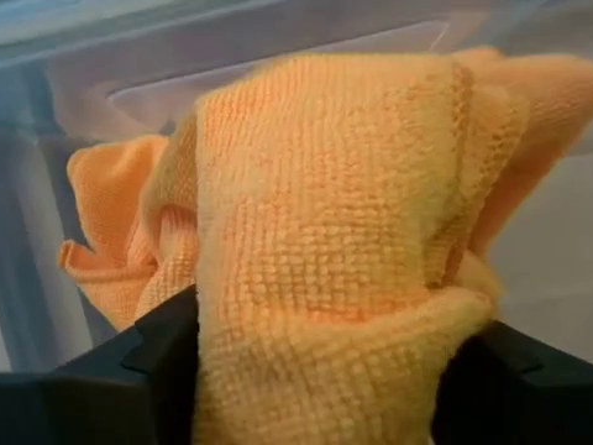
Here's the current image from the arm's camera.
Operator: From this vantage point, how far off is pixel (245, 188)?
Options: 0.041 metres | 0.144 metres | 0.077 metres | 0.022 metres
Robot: 0.077 metres
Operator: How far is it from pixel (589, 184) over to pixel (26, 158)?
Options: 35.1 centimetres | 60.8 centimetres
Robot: 35.1 centimetres
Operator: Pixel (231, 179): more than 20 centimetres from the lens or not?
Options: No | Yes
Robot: No
